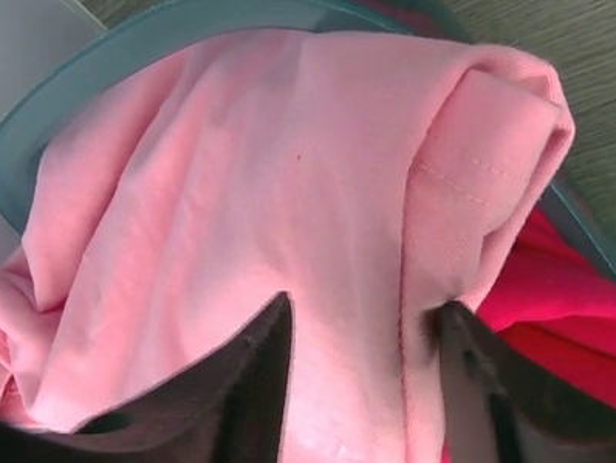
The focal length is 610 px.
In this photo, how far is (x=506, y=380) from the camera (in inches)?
3.40

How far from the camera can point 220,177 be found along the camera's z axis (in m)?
0.189

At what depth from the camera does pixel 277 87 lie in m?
0.169

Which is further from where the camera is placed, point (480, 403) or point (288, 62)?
point (288, 62)

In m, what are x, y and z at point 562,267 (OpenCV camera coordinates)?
(0.080, 0.011, 0.183)

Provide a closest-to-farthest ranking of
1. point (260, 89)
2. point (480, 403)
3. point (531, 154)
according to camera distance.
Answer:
point (480, 403) → point (531, 154) → point (260, 89)

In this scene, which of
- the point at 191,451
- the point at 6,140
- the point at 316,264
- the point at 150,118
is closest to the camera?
the point at 191,451

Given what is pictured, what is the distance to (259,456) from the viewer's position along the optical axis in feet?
0.327

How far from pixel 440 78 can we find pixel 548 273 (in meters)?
0.079

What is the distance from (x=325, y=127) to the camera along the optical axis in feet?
0.485

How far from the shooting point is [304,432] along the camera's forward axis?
15.9 cm

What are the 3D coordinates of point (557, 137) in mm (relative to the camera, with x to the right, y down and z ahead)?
(59, -22, 137)

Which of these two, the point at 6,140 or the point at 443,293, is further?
the point at 6,140

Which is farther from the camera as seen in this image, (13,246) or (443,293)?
(13,246)

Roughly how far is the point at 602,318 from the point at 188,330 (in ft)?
0.438

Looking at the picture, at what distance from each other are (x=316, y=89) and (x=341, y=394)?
7.5cm

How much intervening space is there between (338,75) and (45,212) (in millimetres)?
152

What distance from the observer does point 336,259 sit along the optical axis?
0.484 ft

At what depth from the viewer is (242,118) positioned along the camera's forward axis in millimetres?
182

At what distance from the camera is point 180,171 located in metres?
0.209

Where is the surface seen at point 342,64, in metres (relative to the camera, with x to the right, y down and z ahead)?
(0.009, -0.041, 0.147)

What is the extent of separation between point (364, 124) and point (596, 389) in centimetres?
12.0

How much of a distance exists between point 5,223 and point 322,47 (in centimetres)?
21.5
